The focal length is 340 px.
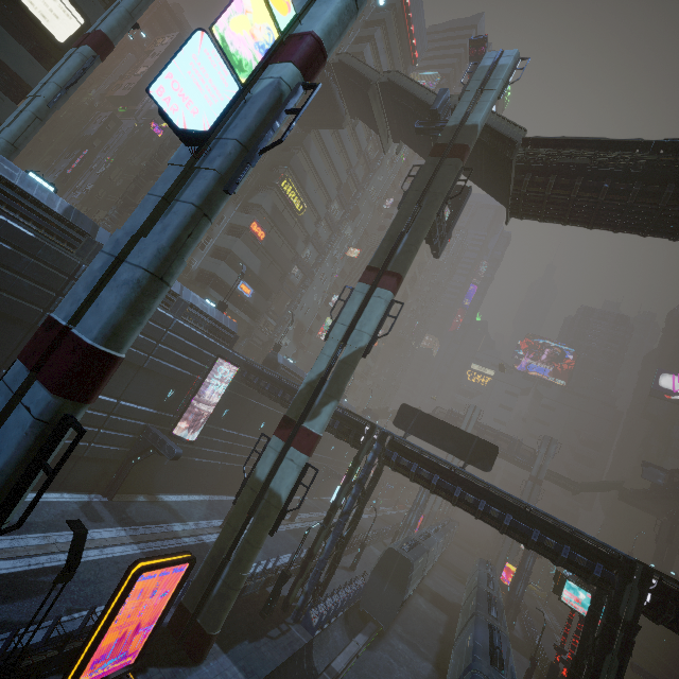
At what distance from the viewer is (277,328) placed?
47.1m

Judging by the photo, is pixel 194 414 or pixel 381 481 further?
pixel 381 481

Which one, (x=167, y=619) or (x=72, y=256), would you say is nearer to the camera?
(x=167, y=619)

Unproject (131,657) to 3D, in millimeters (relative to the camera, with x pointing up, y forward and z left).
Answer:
(-10332, 11039, 6779)

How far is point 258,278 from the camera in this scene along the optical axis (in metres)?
39.9

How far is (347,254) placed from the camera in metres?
58.3

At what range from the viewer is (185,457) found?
87.0 ft

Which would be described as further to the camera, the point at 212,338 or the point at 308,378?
the point at 212,338

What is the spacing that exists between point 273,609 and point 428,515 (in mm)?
54682

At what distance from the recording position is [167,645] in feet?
45.6

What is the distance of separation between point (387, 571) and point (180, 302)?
24416 mm

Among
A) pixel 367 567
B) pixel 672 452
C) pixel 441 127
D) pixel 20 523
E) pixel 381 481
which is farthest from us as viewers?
pixel 672 452

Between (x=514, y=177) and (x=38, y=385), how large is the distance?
2467 centimetres

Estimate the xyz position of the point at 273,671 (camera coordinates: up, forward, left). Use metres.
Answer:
(-15.21, 15.58, 3.04)

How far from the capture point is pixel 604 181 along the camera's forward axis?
18.2m

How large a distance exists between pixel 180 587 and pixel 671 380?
309ft

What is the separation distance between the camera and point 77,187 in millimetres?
41281

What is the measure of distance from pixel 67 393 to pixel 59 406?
0.29 metres

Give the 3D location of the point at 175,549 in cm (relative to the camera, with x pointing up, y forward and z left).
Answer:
(-1257, 2036, 983)

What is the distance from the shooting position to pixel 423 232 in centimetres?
1827

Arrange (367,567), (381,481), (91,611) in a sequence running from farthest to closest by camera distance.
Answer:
(381,481) > (367,567) > (91,611)

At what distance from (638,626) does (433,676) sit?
51.8 feet

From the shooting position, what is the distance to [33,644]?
1134cm
